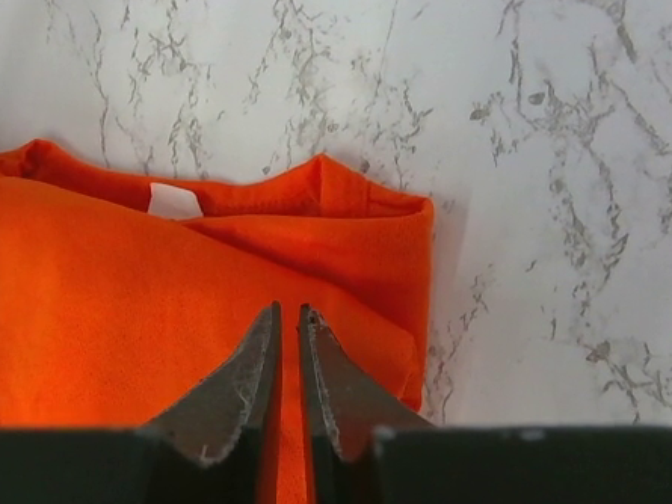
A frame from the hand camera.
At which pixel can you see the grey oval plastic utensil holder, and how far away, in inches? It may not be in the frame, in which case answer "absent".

absent

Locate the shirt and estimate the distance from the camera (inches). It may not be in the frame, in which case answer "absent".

[91, 302], 8in

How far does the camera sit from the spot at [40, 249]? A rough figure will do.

8in

